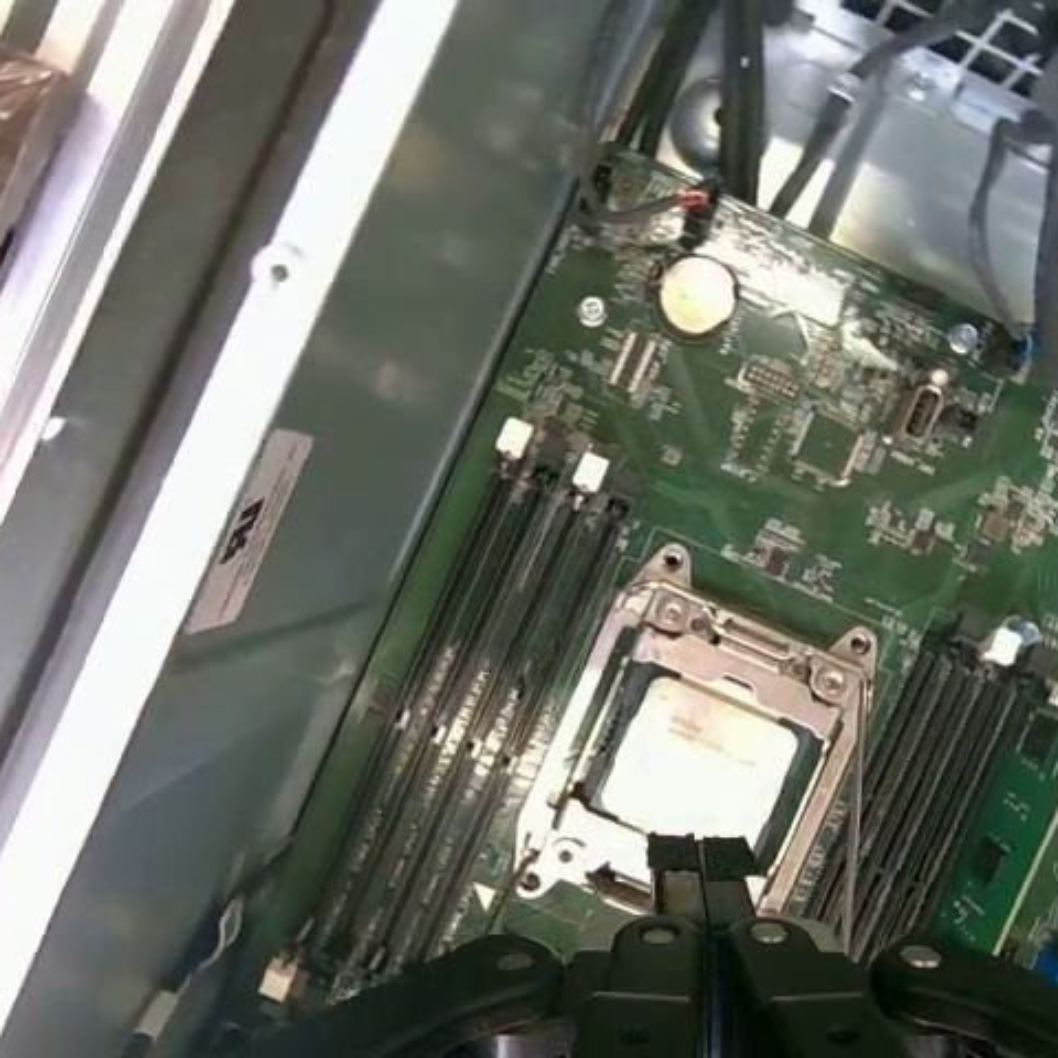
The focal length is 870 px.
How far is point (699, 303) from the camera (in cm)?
23.0
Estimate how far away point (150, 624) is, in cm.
8.3
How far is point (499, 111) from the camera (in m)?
0.148
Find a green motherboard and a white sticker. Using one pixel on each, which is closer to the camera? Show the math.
Green motherboard: pixel (843, 441), depth ≈ 23.9 cm
White sticker: pixel (232, 600), depth ≈ 12.7 cm
Compare the depths: 12.7 < 23.9
Closer: white sticker
